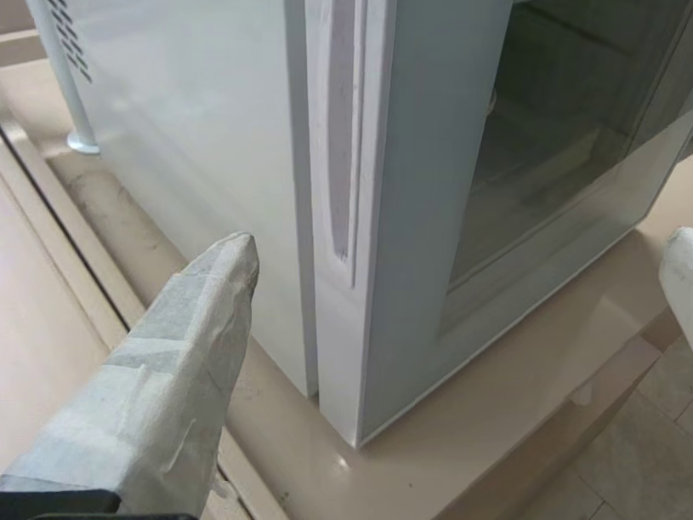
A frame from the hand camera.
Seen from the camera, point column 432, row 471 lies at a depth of 37.3 cm.
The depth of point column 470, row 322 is 36.7 cm.
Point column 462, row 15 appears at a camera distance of 18.7 cm.
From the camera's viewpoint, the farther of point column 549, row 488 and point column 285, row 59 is point column 549, row 488.
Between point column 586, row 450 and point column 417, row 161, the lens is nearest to point column 417, row 161.
